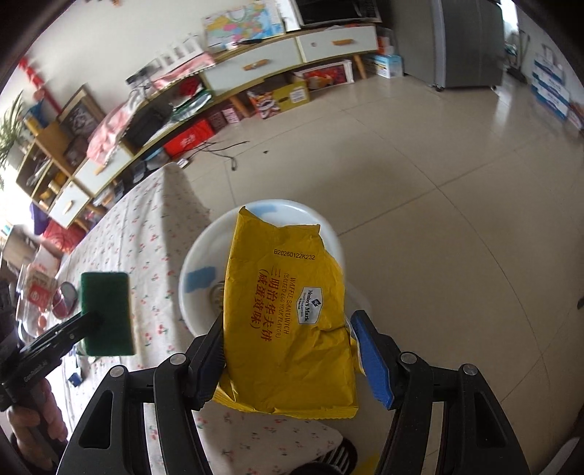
Query: How wide is the yellow waffle-sandwich wrapper, so I know how far to open the claw?
Result: approx. 6.0 centimeters
Query: Tell me the distance from the camera to the yellow waffle-sandwich wrapper.
Result: approx. 10.0 centimeters
